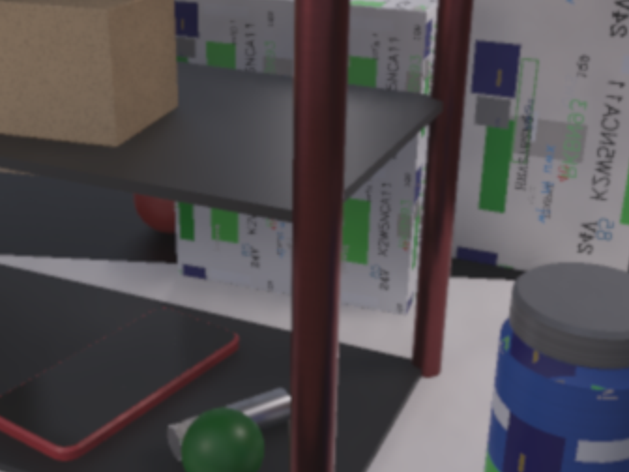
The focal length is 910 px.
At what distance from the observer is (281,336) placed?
0.580m

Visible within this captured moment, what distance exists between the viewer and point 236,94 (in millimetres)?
481

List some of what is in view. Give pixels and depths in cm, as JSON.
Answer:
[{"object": "phone", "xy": [109, 383], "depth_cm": 51.4}, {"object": "jar", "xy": [568, 456], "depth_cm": 31.7}]

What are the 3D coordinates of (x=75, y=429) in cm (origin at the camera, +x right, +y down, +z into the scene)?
(-12.3, 10.0, 47.4)

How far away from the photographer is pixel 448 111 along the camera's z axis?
480mm

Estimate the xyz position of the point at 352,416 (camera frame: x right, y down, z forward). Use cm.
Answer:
(2.1, 9.9, 50.2)

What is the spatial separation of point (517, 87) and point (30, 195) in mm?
430

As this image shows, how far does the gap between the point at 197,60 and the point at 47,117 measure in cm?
20.7

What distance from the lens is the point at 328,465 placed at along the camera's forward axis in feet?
1.224

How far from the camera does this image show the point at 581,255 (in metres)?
0.662

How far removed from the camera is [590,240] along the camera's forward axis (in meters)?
0.655

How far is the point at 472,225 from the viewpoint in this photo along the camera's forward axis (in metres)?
0.685

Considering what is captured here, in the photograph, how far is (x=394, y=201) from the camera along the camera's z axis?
1.926 ft
